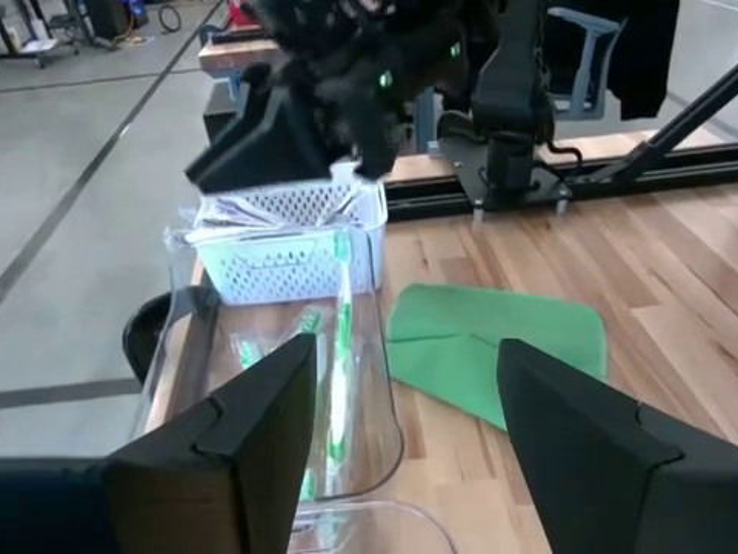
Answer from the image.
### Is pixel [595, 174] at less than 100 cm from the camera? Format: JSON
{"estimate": true}

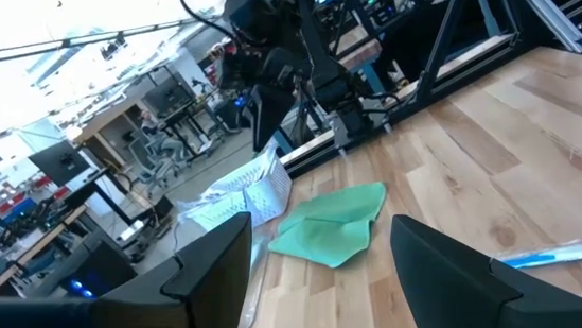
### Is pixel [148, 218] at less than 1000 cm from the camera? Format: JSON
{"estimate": true}

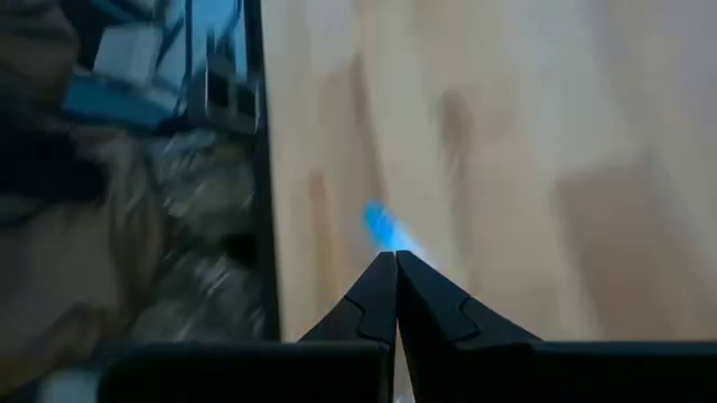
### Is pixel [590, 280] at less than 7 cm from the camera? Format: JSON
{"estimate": false}

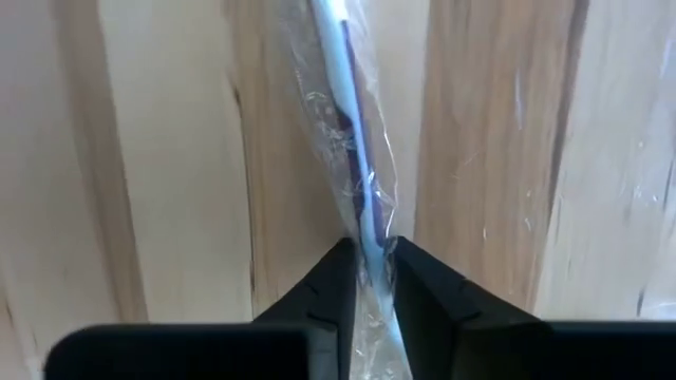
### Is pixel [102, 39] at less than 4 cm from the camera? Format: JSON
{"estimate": false}

